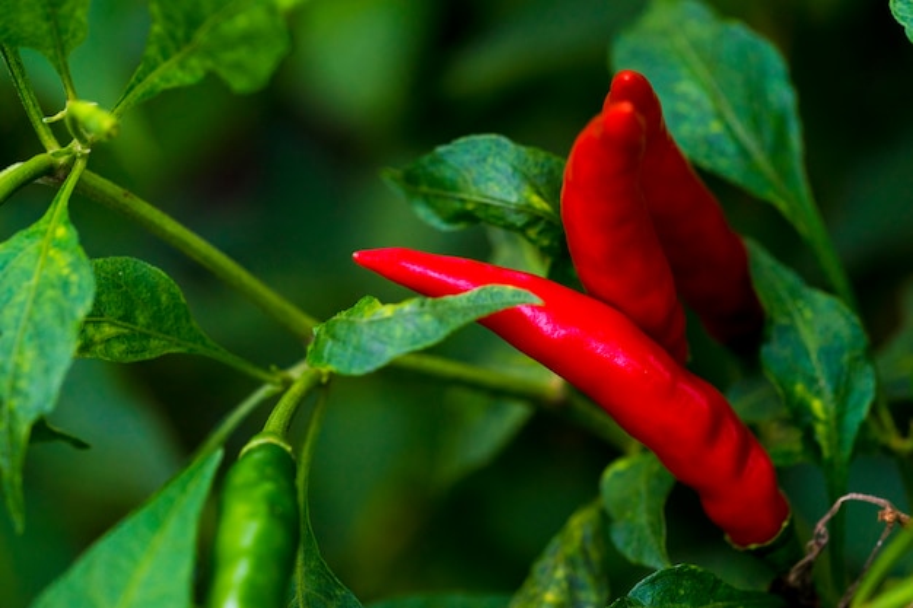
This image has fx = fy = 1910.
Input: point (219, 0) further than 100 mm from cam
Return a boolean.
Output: True
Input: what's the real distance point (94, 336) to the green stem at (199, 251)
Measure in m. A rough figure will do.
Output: Roughly 0.02 m.
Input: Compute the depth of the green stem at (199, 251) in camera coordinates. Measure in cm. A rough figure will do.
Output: Roughly 23 cm.
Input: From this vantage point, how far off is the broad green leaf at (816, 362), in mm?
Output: Roughly 247 mm.
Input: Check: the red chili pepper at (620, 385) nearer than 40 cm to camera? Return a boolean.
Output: True
